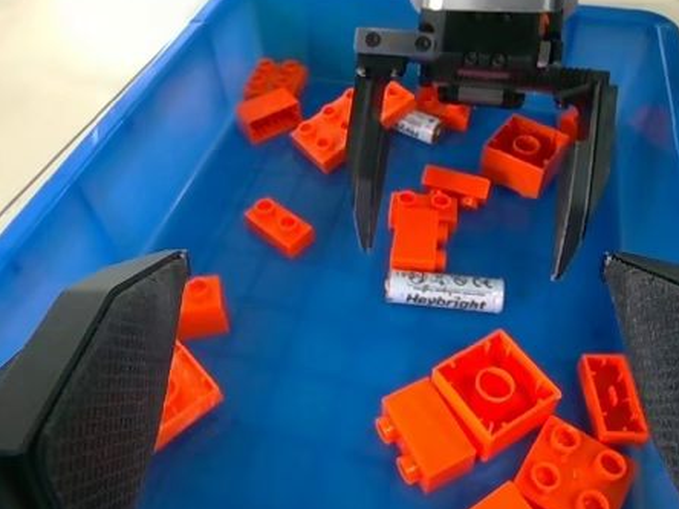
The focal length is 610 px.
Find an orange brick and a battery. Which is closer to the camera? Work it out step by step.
Orange brick: at (418, 421), depth ≈ 19.5 cm
Battery: at (407, 288), depth ≈ 23.8 cm
Depths: 19.5 < 23.8
Closer: orange brick
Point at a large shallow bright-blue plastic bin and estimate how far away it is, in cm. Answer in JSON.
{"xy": [282, 491], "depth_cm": 19.7}
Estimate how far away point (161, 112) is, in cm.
26.8
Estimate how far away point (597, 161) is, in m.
0.216
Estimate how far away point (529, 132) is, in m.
0.287
